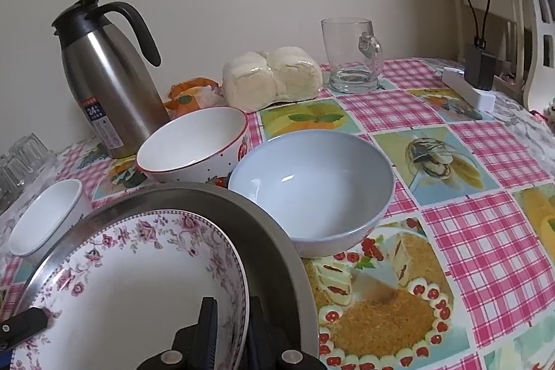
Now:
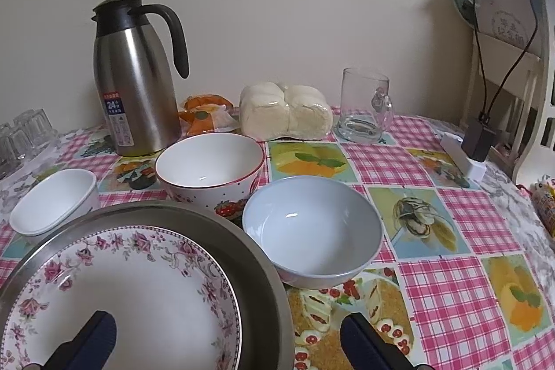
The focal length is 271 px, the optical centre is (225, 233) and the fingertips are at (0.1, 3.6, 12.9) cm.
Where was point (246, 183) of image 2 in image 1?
[230, 153]
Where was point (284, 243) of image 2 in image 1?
[288, 210]
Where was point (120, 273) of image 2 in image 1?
[130, 267]
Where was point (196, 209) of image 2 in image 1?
[188, 185]
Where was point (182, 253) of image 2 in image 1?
[186, 230]
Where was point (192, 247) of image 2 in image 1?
[194, 220]
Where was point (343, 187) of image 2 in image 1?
[343, 137]
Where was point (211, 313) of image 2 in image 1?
[221, 290]
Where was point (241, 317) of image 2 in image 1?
[248, 282]
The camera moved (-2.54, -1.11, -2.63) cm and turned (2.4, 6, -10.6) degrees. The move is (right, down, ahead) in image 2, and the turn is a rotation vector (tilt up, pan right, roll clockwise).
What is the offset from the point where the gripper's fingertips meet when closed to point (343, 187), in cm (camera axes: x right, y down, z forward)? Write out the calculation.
In image 1: (343, 137)
Lens distortion: too large to triangulate
Depth ≈ 22.9 cm
Right of the camera ≈ 10.8 cm
Down from the camera ≈ -4.2 cm
From the fingertips = (right, down, depth) - fingertips = (10.8, -4.2, 22.9) - (0.1, 3.6, 12.9) = (10.7, -7.8, 10.0) cm
Between the fingers? no
